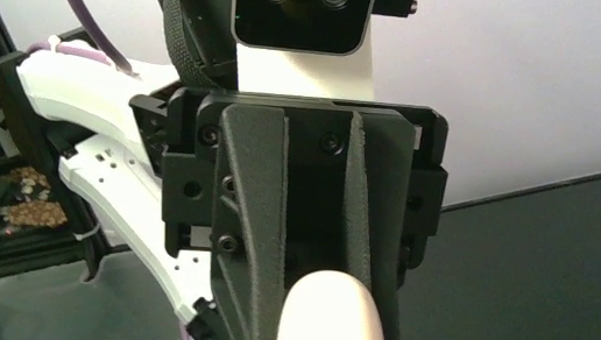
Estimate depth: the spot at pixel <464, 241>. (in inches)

26.8

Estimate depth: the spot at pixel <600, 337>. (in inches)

20.6

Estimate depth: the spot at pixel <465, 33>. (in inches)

26.4

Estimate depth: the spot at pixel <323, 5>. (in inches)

6.1

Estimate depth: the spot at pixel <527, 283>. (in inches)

23.6

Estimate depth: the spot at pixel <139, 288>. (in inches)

28.5

